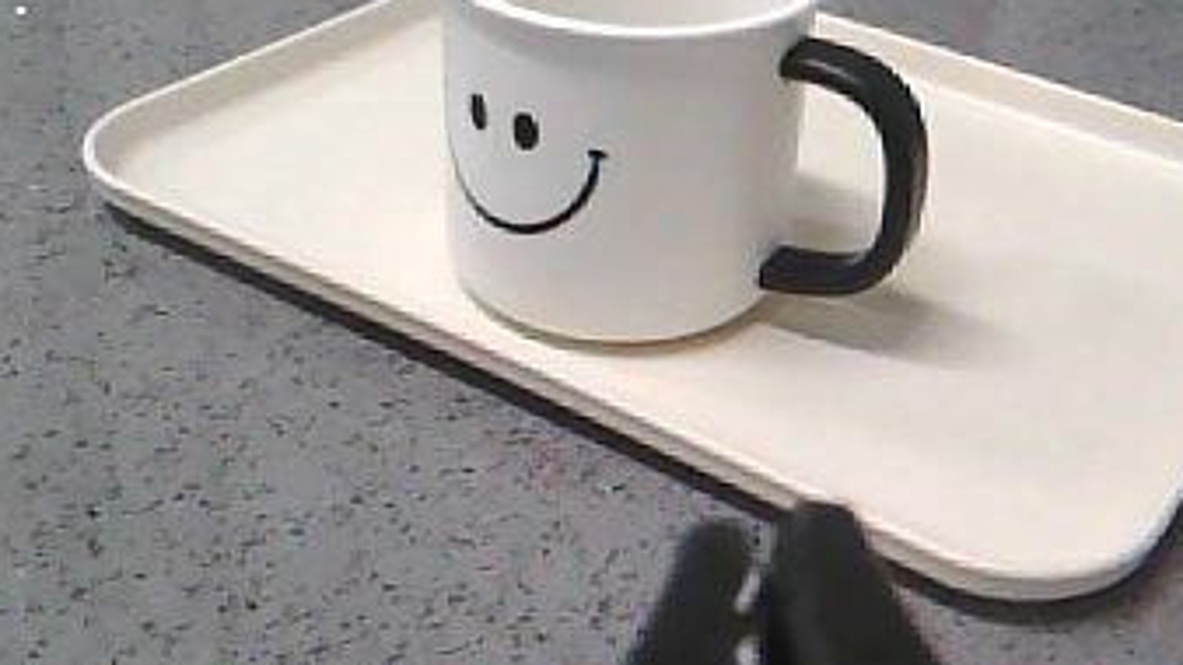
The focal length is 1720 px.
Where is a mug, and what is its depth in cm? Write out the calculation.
Location: (635, 54)
Opposite edges: (447, 125), (908, 91)
Size in pixels = sqrt((908 - 447)**2 + (125 - 91)**2) = 462 px
Real size ~ 10.7 cm
Distance = focal length * real size / size in pixels = 1720 * 10.7 / 462 = 39.8 cm
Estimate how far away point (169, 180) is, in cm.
47.2
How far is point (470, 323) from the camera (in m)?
0.421
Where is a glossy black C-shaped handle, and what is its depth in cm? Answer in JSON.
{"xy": [827, 64], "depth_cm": 38.8}
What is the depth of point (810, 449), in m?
0.385
